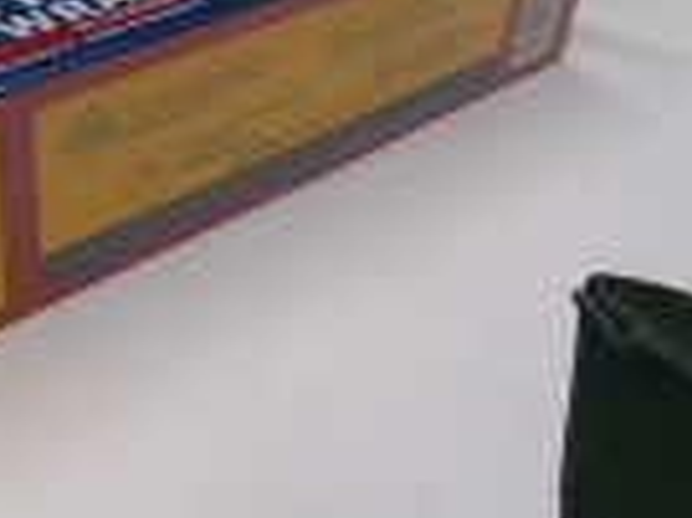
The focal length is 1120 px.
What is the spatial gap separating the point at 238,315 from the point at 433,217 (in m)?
0.062

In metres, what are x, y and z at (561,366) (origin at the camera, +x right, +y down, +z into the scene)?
(0.041, 0.021, 0.232)

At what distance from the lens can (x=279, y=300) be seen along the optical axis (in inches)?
9.40

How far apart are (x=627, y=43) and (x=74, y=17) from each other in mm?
204

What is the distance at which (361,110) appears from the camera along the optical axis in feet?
0.930

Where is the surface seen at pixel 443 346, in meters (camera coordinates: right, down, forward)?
(0.019, 0.018, 0.234)

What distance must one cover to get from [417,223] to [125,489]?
0.109m

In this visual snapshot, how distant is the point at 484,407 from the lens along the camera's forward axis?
22.0cm

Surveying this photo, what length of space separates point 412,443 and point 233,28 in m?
0.093

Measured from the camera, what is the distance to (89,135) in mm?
215

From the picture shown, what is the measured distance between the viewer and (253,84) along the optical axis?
248 millimetres

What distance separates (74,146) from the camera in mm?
213

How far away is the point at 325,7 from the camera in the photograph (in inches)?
10.02

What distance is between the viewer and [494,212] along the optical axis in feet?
0.914

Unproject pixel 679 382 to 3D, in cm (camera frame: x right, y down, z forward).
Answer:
(2.5, 0.9, 9.1)

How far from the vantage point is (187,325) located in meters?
0.228
